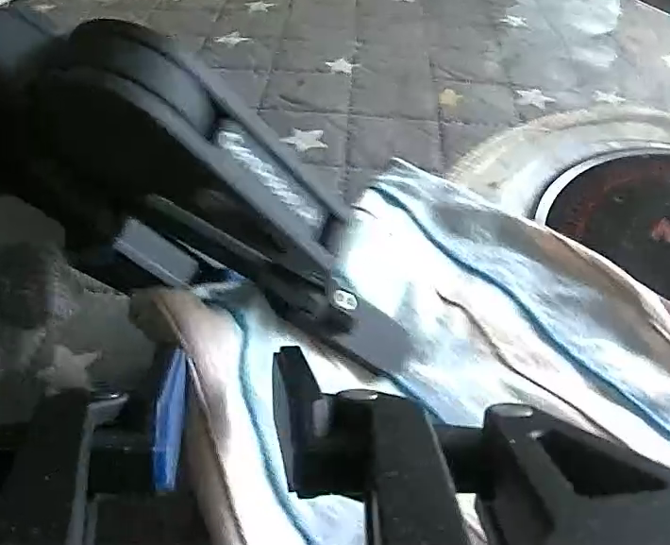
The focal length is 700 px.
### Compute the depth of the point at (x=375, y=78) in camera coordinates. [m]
0.45 m

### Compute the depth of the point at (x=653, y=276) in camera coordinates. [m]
0.32 m

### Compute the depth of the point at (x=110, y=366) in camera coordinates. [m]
0.26 m

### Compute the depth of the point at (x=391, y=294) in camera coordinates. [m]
0.26 m

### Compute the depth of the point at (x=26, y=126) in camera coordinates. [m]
0.14 m

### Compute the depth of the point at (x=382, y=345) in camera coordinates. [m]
0.22 m

